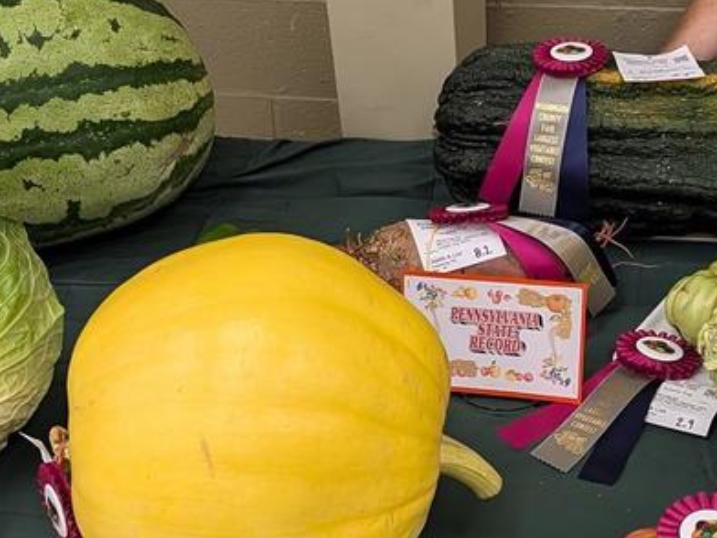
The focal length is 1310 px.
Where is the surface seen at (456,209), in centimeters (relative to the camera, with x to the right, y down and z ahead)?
(16, -10, 213)

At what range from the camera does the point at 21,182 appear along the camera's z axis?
2204 millimetres

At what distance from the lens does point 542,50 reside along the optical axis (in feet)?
7.72

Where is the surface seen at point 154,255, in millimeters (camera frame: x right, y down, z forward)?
(-373, -26, 2390)

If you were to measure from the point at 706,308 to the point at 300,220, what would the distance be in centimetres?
84

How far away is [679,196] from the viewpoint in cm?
226

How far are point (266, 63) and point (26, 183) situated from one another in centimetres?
143

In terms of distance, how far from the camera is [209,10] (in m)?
3.49

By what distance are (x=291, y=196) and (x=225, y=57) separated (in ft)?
3.63

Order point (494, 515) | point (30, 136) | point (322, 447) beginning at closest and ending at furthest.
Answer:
point (322, 447) → point (494, 515) → point (30, 136)

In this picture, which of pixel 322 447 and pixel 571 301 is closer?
pixel 322 447

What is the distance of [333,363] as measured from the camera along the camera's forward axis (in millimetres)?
1399

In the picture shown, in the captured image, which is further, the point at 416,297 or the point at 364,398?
the point at 416,297

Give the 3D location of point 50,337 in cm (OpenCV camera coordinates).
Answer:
(-42, 9, 180)

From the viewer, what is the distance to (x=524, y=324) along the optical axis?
6.20ft

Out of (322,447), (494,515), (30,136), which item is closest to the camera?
(322,447)

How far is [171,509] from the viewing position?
1.38m

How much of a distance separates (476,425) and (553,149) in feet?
2.03

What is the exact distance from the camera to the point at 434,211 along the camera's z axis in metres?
2.15

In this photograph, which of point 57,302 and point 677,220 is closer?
point 57,302

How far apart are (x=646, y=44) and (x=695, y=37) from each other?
17.8 inches

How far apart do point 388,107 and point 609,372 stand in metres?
1.19

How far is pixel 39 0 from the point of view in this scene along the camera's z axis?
222 cm
